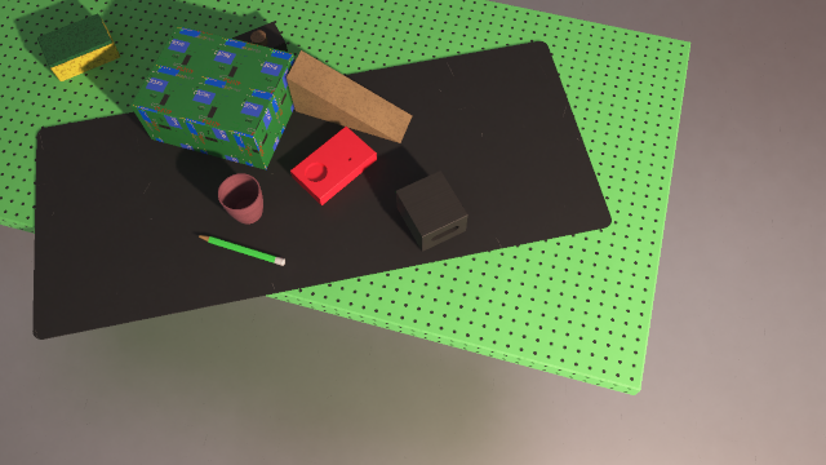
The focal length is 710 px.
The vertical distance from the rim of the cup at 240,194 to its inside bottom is 4.8 cm.
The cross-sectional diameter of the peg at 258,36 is 2.1 cm.
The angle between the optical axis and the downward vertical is 25 degrees.
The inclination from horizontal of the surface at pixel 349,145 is 0 degrees.
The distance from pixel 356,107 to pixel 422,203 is 16.6 cm.
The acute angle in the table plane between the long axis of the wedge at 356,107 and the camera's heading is 69 degrees.
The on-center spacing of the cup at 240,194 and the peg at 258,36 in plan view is 24.6 cm.
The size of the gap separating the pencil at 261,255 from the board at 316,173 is 8.3 cm.
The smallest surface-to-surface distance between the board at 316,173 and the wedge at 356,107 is 0.9 cm.
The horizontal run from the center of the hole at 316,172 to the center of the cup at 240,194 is 9.5 cm.
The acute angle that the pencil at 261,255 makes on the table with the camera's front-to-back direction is 70 degrees.
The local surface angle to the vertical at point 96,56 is 1 degree.
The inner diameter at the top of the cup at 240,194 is 4.6 cm.
